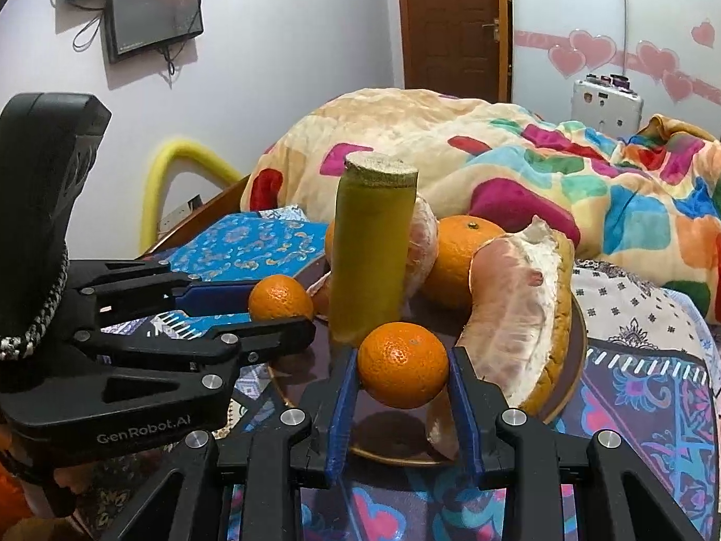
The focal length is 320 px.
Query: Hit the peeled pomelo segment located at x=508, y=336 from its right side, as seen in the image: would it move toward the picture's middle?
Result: yes
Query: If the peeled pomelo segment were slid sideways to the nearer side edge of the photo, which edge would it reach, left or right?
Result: right
